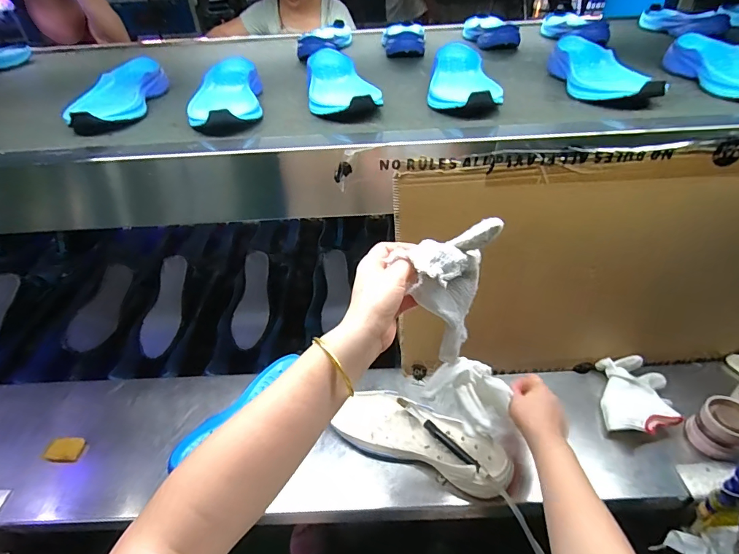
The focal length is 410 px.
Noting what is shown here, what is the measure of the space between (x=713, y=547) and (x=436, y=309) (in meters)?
0.539

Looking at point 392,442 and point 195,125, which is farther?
point 392,442

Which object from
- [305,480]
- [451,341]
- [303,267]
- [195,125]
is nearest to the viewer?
[451,341]

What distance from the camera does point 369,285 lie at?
37.6 centimetres

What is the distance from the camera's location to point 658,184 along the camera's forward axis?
1.657 feet

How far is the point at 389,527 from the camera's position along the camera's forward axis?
1111 mm

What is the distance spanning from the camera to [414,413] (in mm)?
632

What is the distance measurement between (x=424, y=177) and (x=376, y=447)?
39.9 centimetres

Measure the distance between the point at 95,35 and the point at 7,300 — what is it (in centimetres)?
110.0

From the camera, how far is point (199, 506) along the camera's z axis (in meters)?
0.278

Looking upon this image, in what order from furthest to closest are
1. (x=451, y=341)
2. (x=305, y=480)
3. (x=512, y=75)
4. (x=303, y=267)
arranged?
(x=303, y=267) > (x=512, y=75) > (x=305, y=480) > (x=451, y=341)

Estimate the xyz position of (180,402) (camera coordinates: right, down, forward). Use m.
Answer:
(-0.325, 0.217, 0.701)

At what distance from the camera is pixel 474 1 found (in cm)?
185.4

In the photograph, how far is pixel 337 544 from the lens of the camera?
1.106m

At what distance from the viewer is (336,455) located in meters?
0.630

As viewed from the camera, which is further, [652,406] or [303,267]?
[303,267]

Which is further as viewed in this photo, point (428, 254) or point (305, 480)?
point (305, 480)

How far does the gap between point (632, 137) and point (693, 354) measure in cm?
47.5

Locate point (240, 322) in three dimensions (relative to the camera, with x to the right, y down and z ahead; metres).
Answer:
(-0.283, 0.100, 0.892)

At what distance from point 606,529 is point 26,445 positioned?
84.5 centimetres

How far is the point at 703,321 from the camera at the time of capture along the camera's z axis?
669mm

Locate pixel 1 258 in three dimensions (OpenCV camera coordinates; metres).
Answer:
(-1.071, -0.054, 1.182)

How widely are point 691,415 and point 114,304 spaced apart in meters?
1.124
